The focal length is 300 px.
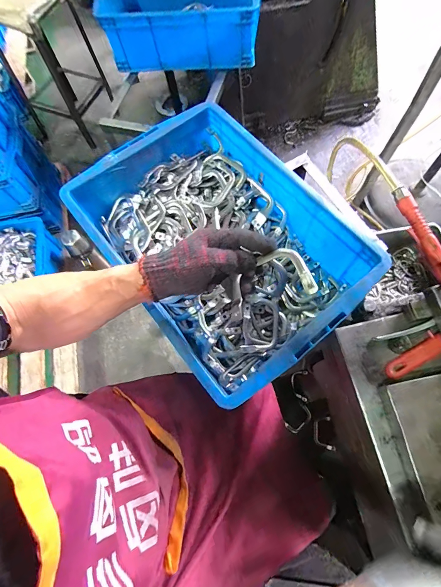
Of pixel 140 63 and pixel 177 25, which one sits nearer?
pixel 177 25

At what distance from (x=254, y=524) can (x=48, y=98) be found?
197.6cm

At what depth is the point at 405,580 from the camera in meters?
0.245

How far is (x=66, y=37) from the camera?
187.2cm

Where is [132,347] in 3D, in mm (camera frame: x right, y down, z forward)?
(-360, 224, 1277)

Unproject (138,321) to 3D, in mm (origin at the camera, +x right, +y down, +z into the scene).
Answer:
(-342, 117, 1296)

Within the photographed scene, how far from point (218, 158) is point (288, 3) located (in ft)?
3.316

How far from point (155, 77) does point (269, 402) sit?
1.940 m

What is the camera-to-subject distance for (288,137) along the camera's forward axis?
5.369 feet

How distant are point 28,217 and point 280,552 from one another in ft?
4.197

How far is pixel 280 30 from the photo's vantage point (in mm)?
1195

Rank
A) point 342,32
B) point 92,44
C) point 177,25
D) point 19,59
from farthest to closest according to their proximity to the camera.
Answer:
point 92,44, point 19,59, point 342,32, point 177,25

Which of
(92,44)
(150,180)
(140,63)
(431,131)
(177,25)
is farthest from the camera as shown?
(92,44)

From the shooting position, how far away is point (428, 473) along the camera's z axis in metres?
0.330

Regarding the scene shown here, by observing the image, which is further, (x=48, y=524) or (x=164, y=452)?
(x=164, y=452)

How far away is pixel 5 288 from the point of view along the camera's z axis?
14.59 inches

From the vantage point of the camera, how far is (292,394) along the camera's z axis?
1146mm

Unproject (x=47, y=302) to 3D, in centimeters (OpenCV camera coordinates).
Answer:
(-20.6, 1.1, 37.3)

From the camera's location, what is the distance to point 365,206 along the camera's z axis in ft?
4.709

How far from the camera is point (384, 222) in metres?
1.424

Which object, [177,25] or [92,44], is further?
[92,44]

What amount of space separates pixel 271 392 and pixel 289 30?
4.613 ft

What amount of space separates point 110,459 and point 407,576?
323 millimetres
